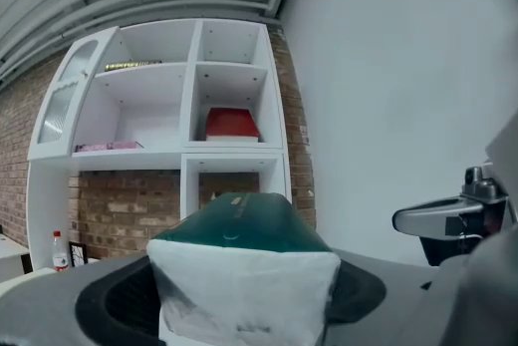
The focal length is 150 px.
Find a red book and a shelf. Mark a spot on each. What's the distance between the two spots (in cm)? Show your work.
Red book: pixel (231, 123), depth ≈ 52.8 cm
Shelf: pixel (186, 112), depth ≈ 40.1 cm
Offset across the image ≈ 12.4 cm
Depth offset = 52.8 − 40.1 = 12.7 cm
Total distance = √(offset across the image² + depth offset²) = √(12.4² + 12.7²) = 17.7 cm
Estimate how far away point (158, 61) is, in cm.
44.6
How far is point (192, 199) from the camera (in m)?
0.46
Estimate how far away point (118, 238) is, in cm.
59.0
